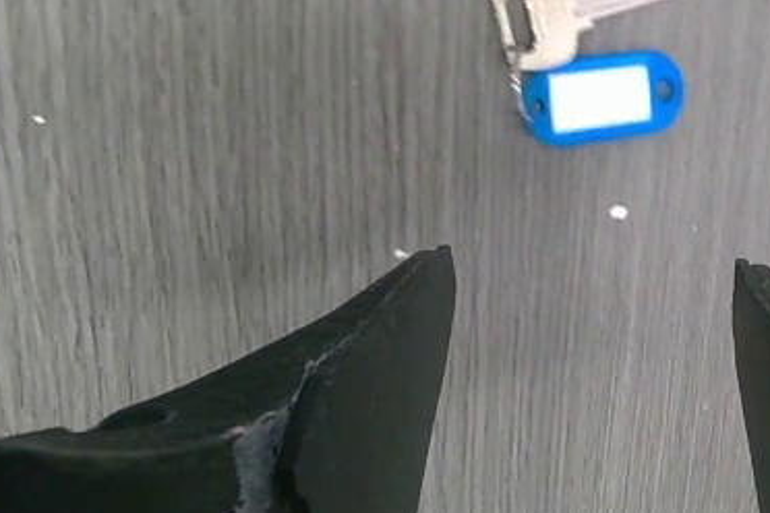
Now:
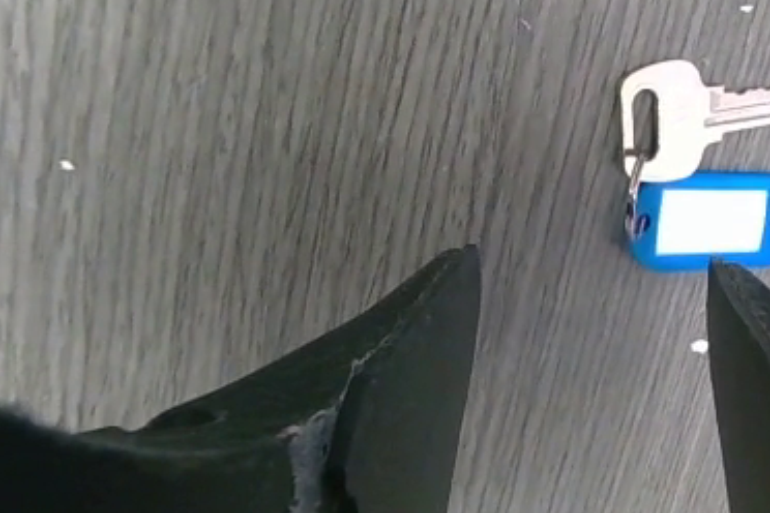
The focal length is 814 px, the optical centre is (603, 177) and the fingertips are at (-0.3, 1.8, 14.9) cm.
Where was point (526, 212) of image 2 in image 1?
[433, 109]
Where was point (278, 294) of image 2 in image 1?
[235, 206]
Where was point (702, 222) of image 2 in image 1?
[592, 99]
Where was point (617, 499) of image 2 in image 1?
[574, 356]
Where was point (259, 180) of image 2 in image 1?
[199, 112]
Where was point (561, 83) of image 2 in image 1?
out of view
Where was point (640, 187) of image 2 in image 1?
[528, 76]
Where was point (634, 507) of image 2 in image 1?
[591, 363]
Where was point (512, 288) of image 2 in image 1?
[435, 179]
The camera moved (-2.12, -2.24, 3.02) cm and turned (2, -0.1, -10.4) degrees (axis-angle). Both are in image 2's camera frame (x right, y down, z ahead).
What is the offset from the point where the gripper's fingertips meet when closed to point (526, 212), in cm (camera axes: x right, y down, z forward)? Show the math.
Same point in image 1: (433, 109)
Lens distortion: small
Corrected for the turn = (433, 109) rotated by (-2, 0.1, 10.4) degrees = (447, 108)
Disparity in y = 108 − 212 = -104 px
Pixels from centre = 108 − 177 = -69 px
Depth = (focal length × move down − pixels from centre × move ahead) / disparity = (814 × (-2.24) − (-69) × 3.02) / (-104) = (-1823.36 − (-208.38)) / (-104) = -1614.98 / (-104) = 15.5 cm
Right of the camera = (x − centre x) × depth / focal length = (526 − 603) × 15.5 / 814 = -1.5 cm
Down from the camera = (y − centre y) × depth / focal length = (212 − 177) × 15.5 / 814 = 0.7 cm
From the fingertips = (right, down, depth) − fingertips = (-1.5, 0.7, 15.5) − (-0.3, 1.8, 14.9) = (-1.2, -1.1, 0.6) cm
Is that point where the fingertips would close? maybe
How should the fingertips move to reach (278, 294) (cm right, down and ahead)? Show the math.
Same point in image 1: (235, 206)
Lens distortion: small
Corrected for the turn = (235, 206) rotated by (-2, 0.1, 10.4) degrees = (235, 167)
Disparity in y = 167 − 294 = -127 px
Pixels from centre = 167 − 177 = -10 px
Depth = (focal length × move down − pixels from centre × move ahead) / disparity = (814 × (-2.24) − (-10) × 3.02) / (-127) = (-1823.36 − (-30.2)) / (-127) = -1793.16 / (-127) = 14.1 cm
Right of the camera = (x − centre x) × depth / focal length = (278 − 603) × 14.1 / 814 = -5.6 cm
Down from the camera = (y − centre y) × depth / focal length = (294 − 177) × 14.1 / 814 = 2.0 cm
From the fingertips = (right, down, depth) − fingertips = (-5.6, 2.0, 14.1) − (-0.3, 1.8, 14.9) = (-5.3, 0.2, -0.8) cm
Is that point where the fingertips would close? no
